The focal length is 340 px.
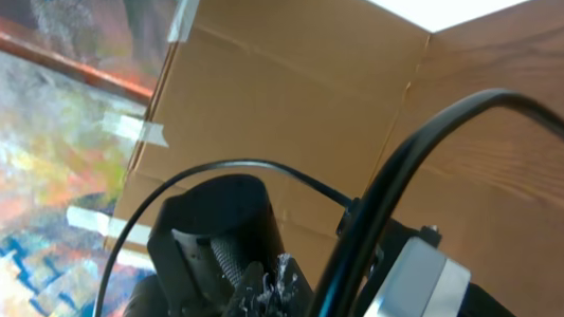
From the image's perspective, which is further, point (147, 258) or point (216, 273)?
point (147, 258)

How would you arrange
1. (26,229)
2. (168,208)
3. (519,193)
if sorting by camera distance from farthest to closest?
(26,229) → (519,193) → (168,208)

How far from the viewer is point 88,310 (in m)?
0.850

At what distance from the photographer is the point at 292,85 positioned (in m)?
0.867

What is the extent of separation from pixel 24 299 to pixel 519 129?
3.689 feet

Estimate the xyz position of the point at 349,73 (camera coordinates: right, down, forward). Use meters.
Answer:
(0.172, -0.218, 0.890)

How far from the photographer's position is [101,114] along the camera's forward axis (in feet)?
2.602

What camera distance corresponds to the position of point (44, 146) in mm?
778

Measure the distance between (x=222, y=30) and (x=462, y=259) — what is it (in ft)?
2.266

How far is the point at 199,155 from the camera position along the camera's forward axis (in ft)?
2.778

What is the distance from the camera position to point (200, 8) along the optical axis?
802mm

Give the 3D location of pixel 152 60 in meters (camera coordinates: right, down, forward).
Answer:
(-0.307, -0.232, 0.798)

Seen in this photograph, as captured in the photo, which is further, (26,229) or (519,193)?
(26,229)

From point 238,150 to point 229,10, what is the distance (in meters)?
0.339

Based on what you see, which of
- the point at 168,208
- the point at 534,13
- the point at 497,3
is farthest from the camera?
the point at 497,3

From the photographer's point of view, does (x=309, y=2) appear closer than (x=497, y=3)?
No

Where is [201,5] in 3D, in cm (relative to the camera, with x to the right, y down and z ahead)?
(-19.1, -36.2, 80.2)

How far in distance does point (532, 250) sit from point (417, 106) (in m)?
0.456

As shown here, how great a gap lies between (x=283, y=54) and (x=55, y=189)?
25.36 inches

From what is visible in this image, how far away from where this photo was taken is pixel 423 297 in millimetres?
121

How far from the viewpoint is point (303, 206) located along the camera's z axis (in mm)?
922

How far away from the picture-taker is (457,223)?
2.015 ft

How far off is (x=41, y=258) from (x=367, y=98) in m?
0.915
